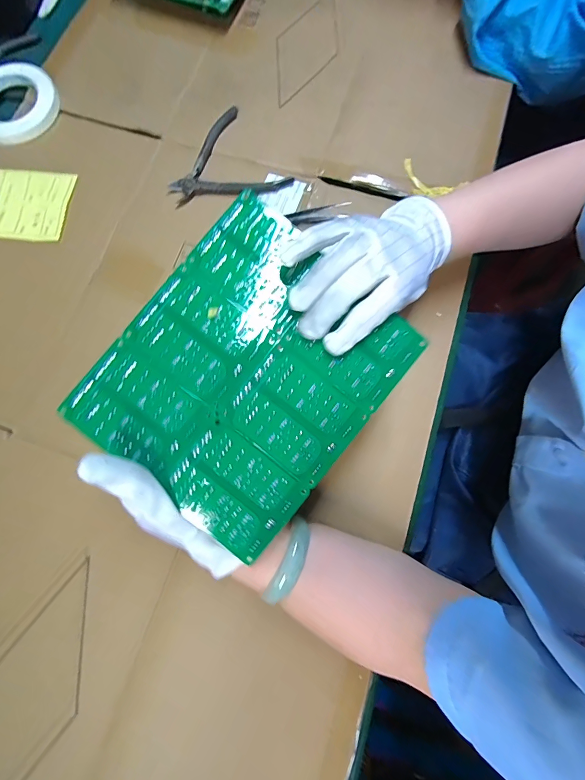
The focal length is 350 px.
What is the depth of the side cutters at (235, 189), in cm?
43.5
